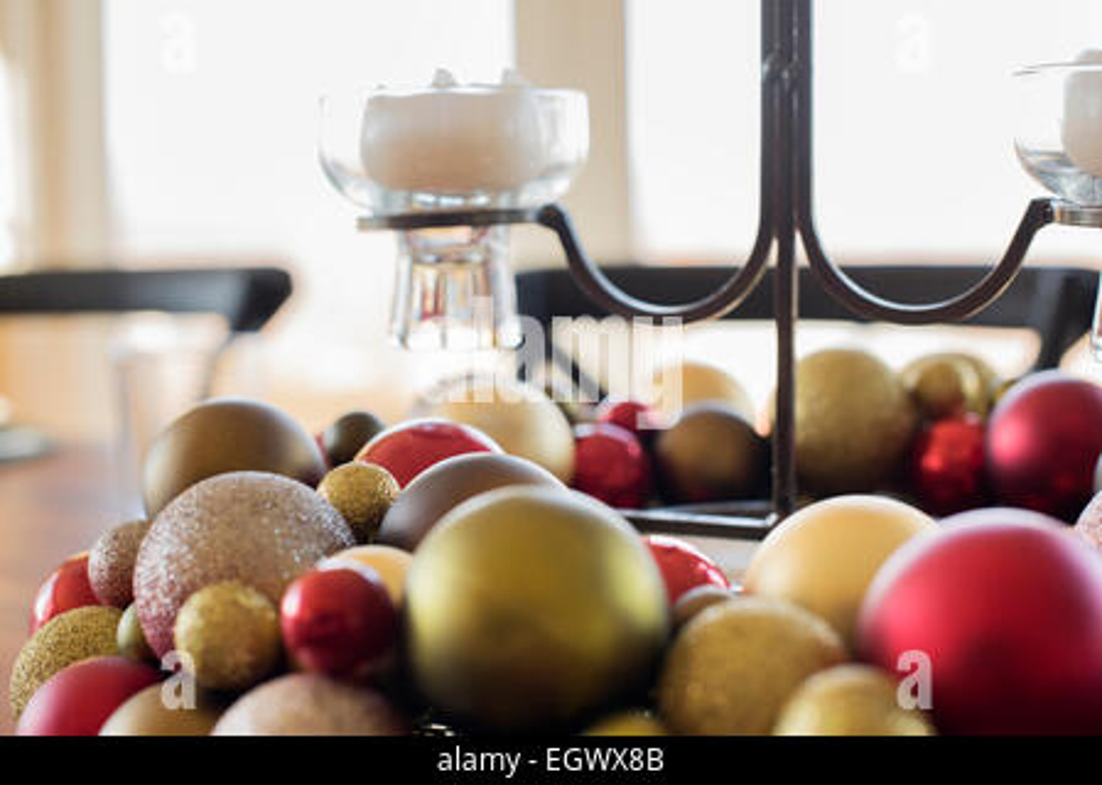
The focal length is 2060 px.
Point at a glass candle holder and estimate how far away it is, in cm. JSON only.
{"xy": [455, 177], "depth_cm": 81.9}
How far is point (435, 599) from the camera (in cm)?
56.4
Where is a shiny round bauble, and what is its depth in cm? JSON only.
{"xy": [531, 609], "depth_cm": 55.4}
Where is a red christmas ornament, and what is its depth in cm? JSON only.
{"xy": [423, 447], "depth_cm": 77.1}
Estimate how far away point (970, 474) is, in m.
0.95
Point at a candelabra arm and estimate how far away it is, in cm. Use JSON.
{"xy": [931, 307], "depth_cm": 85.5}
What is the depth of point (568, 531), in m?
0.57
